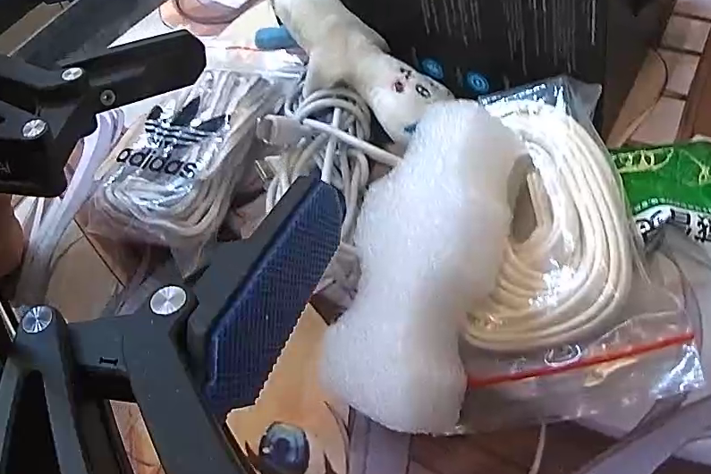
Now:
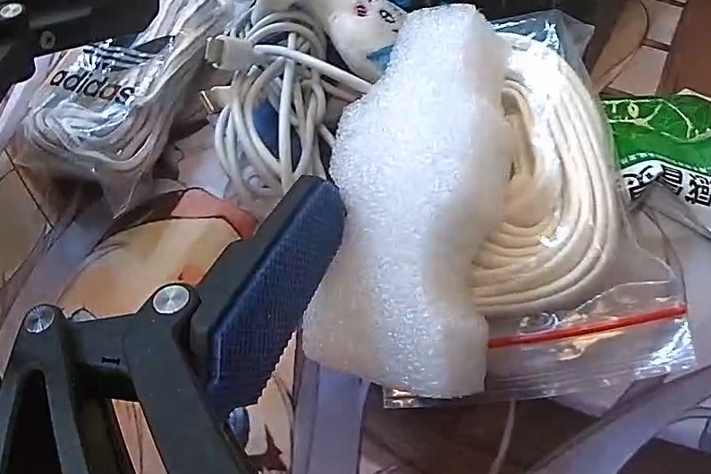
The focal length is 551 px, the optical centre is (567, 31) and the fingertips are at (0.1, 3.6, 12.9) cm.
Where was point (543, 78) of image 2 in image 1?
[555, 137]
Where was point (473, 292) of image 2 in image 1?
[499, 330]
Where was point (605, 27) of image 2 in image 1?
[622, 83]
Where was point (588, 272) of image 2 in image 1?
[604, 308]
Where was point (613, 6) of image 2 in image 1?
[630, 63]
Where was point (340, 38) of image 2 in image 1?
[381, 111]
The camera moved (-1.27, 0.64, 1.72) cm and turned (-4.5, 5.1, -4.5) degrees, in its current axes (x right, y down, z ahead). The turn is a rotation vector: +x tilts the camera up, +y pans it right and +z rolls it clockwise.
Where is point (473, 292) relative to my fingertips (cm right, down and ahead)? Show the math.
Match in image 1: (499, 330)
Lens distortion: significant, but it mostly cancels in the depth
With the camera's turn undone = (499, 330) rotated by (4.5, -5.1, 4.5) degrees = (431, 273)
Disparity in x = 431 - 473 = -42 px
Pixels from centre = 431 - 567 = -136 px
Depth = (focal length * move right - pixels from centre * move ahead) / disparity = (551 * (-1.27) - (-136) * 1.72) / (-42) = (-699.77 - (-233.92)) / (-42) = -465.85 / (-42) = 11.1 cm
Right of the camera: about -2.1 cm
Down from the camera: about 5.8 cm
From the fingertips = (right, down, depth) - fingertips = (-2.1, 5.8, 11.1) - (0.1, 3.6, 12.9) = (-2.2, 2.2, -1.8) cm
Between the fingers? maybe
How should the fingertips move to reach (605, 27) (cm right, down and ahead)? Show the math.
Match in image 1: (622, 83)
Lens distortion: small
With the camera's turn undone = (622, 83) rotated by (4.5, -5.1, 4.5) degrees = (570, 42)
Disparity in x = 570 - 605 = -35 px
Pixels from centre = 570 - 567 = 3 px
Depth = (focal length * move right - pixels from centre * move ahead) / disparity = (551 * (-1.27) - 3 * 1.72) / (-35) = (-699.77 - 5.16) / (-35) = -704.93 / (-35) = 20.1 cm
Right of the camera = (x - centre x) * depth / focal length = (605 - 567) * 20.1 / 551 = 1.4 cm
Down from the camera = (y - centre y) * depth / focal length = (27 - 31) * 20.1 / 551 = -0.1 cm
From the fingertips = (right, down, depth) - fingertips = (1.4, -0.1, 20.1) - (0.1, 3.6, 12.9) = (1.3, -3.7, 7.2) cm
Between the fingers? no
